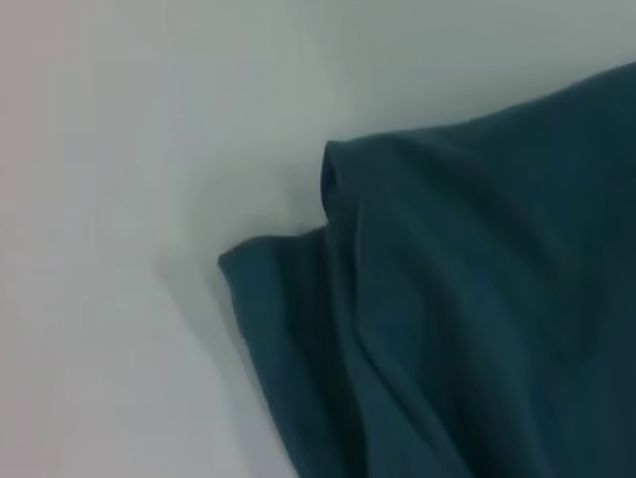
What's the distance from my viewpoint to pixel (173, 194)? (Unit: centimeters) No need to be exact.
Somewhere near 23 cm.
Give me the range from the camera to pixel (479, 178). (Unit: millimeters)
I'd say 242 mm.
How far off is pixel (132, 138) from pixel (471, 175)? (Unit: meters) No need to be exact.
About 0.09 m, straight-line.
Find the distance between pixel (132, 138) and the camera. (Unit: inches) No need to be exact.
10 in or so.
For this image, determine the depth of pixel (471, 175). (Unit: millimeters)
243 mm, roughly.
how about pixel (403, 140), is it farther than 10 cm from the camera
Yes
